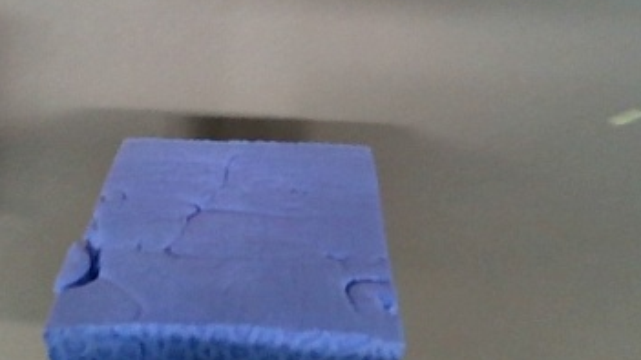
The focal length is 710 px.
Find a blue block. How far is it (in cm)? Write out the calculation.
Position in the image: (227, 338)
Endpoints: (46, 335), (400, 335)
Span in the image = 400 - 46 = 354 px
True span ≈ 5.9 cm
Distance = focal length * true span / span in the image = 710 * 5.9 / 354 = 11.8 cm
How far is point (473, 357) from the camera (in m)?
0.22
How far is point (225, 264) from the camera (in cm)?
13.0
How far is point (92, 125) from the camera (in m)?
0.20
